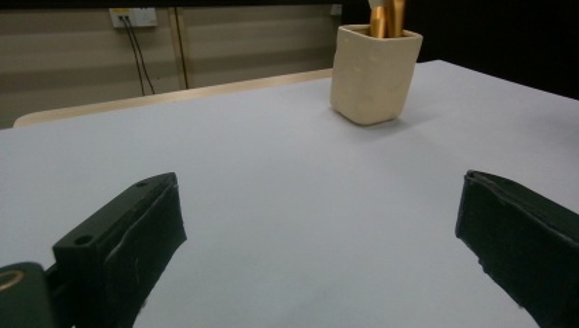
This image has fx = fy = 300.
In this image, is the cup narrower than 200 mm? True or false?

True.

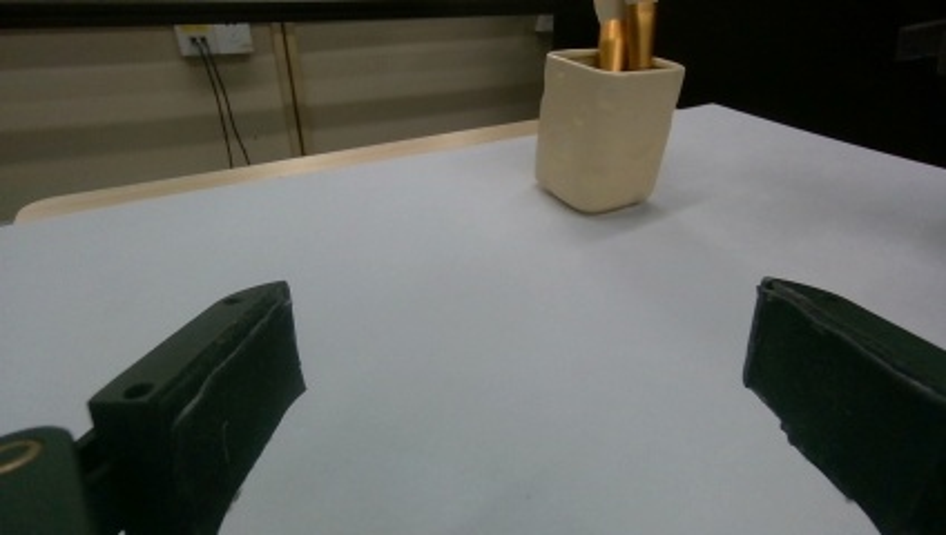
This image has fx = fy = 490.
In this image, is the cream square cup narrower than 200 mm? True or false?

True.

